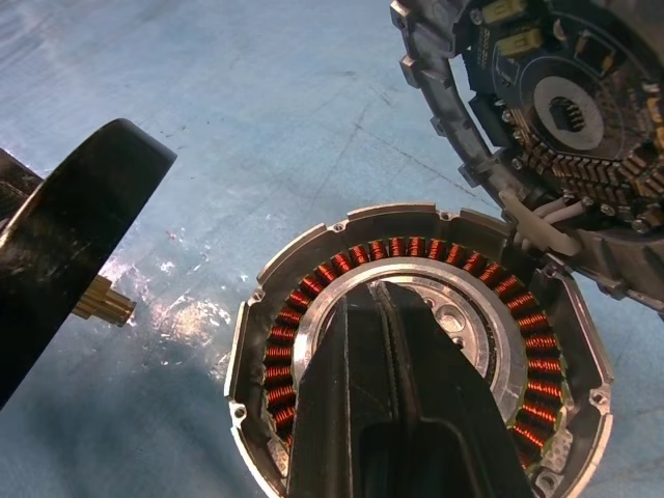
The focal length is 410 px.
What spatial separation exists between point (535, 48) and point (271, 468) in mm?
103

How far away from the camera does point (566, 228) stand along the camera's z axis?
0.094m

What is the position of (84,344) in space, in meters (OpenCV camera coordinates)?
(-0.097, 0.038, 0.164)

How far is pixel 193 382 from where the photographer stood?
0.146m

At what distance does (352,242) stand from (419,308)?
0.055 metres

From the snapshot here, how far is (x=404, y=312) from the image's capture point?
0.082 metres

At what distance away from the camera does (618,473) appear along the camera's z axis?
0.108m

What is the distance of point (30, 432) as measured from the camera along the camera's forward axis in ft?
0.475

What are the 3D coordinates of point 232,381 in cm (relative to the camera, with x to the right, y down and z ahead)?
(-2.5, 3.5, 10.9)

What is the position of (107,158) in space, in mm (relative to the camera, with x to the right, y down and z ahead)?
(-45, -19, 84)

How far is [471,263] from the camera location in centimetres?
12.2

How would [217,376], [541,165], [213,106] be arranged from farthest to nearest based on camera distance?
[213,106] → [217,376] → [541,165]

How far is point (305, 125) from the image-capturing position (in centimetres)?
22.6

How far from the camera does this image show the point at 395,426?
0.060 metres

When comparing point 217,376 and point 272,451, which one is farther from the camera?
point 217,376

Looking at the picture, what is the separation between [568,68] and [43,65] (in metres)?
0.413

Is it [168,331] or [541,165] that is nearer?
[541,165]

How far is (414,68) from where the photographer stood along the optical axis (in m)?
0.103

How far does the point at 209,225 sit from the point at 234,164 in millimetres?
42

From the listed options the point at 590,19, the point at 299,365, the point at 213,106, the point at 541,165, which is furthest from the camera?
the point at 213,106

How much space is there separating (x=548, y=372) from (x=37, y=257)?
113 mm

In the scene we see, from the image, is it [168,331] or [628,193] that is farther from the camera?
[168,331]

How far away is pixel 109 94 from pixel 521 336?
307 millimetres
